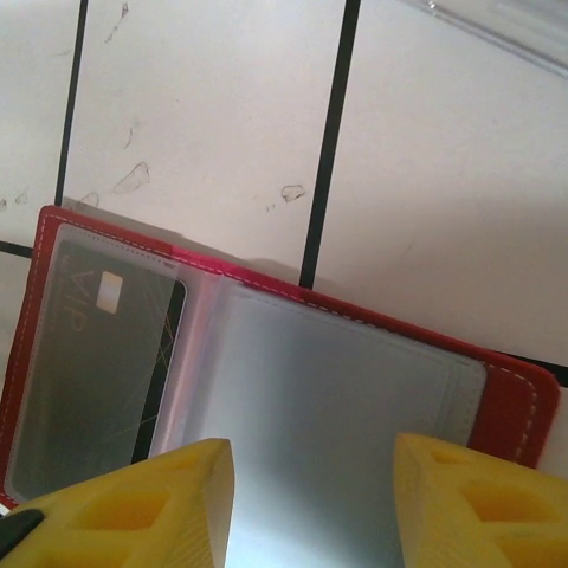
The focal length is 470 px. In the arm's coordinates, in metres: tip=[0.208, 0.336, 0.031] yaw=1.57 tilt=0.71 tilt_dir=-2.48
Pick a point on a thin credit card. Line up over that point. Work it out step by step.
Thin credit card: pixel (110, 312)
Spot straight below the gripper: (344, 442)
Gap right in the image ≈ -0.069 m
Gap up in the image ≈ 0.032 m
Image right, in the arm's axes = (cos(yaw), sin(yaw)) = (cos(1.57), sin(1.57)) = (0.001, 1.000)
Image up, in the arm's axes = (-sin(yaw), cos(yaw)) = (-1.000, 0.001)
Move = gap right × image right + gap up × image up = -0.069 × (0.001, 1.000) + 0.032 × (-1.000, 0.001) = (-0.032, -0.069) m
Target = tip + move = (0.208, 0.336) + (-0.032, -0.069) = (0.176, 0.267) m
Distance to move = √((-0.032)² + (-0.069)²) = 0.076 m
Already lined up (within 0.02 m)? 0.076 ≥ 0.02, so no
